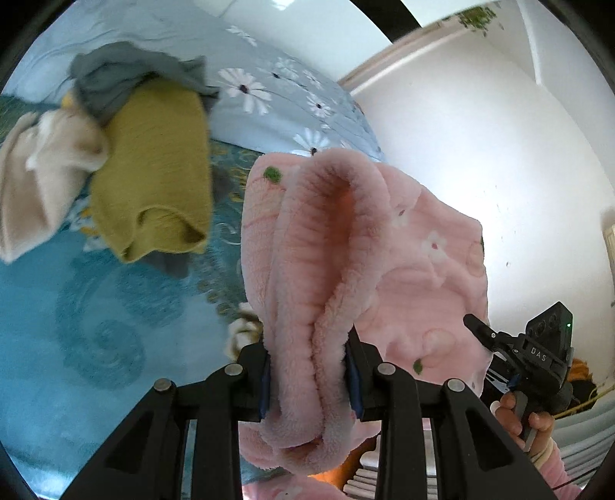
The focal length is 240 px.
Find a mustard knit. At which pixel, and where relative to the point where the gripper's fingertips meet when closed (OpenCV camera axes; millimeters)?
(162,173), offset (-205, -160, 143)

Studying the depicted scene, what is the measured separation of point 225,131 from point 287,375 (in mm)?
618

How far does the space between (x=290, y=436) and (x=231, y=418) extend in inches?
1.78

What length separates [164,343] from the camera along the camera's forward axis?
303 millimetres

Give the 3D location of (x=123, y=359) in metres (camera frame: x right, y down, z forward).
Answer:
(-0.272, 0.144, 0.252)

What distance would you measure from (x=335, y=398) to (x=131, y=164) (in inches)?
13.33

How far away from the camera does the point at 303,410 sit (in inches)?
3.50

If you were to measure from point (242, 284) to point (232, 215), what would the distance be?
0.532 ft

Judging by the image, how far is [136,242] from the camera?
10.14 inches

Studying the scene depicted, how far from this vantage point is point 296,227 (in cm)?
10.5

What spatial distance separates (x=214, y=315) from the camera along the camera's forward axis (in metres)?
0.377

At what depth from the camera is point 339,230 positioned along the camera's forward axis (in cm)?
11.1

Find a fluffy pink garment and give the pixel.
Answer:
(384,254)

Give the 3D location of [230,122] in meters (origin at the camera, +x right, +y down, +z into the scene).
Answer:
(-0.203, -0.374, 0.532)

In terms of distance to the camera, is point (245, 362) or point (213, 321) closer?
point (245, 362)

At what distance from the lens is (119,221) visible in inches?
9.41

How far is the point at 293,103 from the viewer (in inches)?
30.86

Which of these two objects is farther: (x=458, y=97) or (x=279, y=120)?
(x=458, y=97)

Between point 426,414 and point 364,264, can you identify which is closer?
point 426,414
